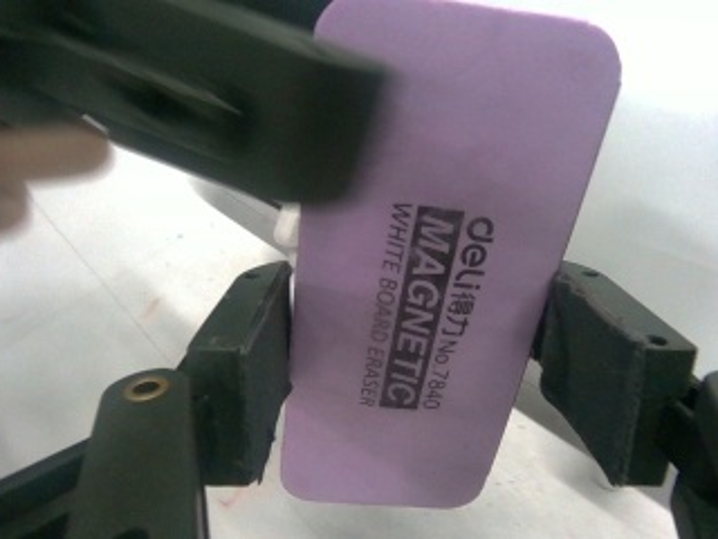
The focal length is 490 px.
> Where in the image can you see a purple eraser?
(447, 259)
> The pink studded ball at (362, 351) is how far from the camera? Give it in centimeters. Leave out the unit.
No pink studded ball visible.
> farther from camera: point (120, 223) or point (360, 421)?
point (120, 223)
